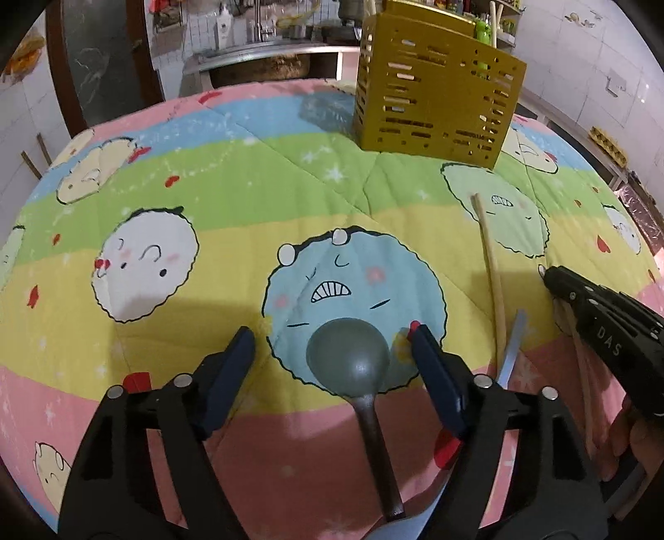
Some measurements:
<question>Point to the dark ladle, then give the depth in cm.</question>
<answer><351, 362>, 11 centimetres</answer>
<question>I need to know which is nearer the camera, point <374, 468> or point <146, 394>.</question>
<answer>Point <146, 394> is nearer the lens.</answer>
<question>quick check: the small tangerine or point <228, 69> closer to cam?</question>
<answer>I can't see the small tangerine here.</answer>
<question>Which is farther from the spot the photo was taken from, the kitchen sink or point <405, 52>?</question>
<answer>The farther one is the kitchen sink.</answer>
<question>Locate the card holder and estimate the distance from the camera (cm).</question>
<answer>The camera can't see the card holder from here.</answer>
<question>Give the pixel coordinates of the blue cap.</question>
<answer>I can't find the blue cap in this picture.</answer>
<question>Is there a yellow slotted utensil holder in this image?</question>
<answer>yes</answer>
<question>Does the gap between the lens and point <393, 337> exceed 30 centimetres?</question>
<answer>no</answer>
